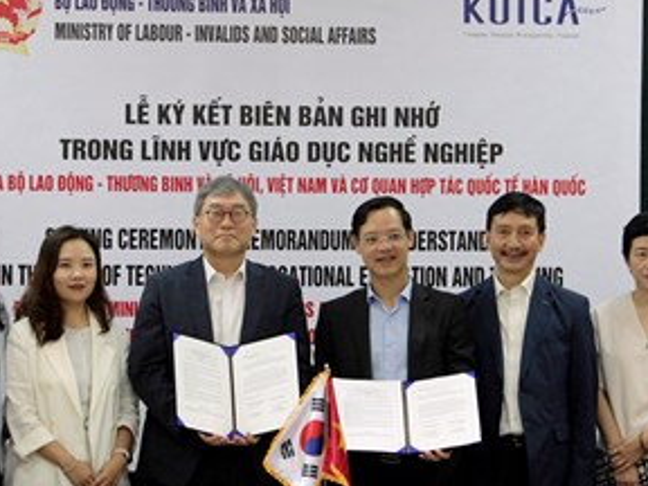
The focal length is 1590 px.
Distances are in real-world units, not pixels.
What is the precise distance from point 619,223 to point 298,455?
80.8 inches

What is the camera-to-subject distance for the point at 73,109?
5817 millimetres

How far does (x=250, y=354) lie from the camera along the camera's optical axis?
4.65 m

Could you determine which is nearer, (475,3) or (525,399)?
(525,399)

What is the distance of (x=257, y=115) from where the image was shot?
19.3 ft

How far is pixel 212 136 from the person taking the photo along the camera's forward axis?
5853mm

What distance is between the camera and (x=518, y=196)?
493 centimetres

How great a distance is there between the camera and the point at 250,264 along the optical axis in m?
4.89

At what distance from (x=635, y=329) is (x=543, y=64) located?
4.32 feet

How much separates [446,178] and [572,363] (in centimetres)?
124

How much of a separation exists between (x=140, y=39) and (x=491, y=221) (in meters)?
1.63

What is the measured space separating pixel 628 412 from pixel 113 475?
162cm

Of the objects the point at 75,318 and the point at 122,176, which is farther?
the point at 122,176

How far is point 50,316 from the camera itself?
475cm

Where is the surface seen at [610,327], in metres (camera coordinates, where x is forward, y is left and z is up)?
(5.07, -0.92, -0.27)

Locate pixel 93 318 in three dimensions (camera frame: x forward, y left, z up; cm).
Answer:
(484, 70, -23)

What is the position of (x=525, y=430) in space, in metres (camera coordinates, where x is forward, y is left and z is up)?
(4.82, -0.61, -0.57)

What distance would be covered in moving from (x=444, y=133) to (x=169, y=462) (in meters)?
1.82

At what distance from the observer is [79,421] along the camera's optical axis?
473 centimetres

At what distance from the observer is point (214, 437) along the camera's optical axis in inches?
179
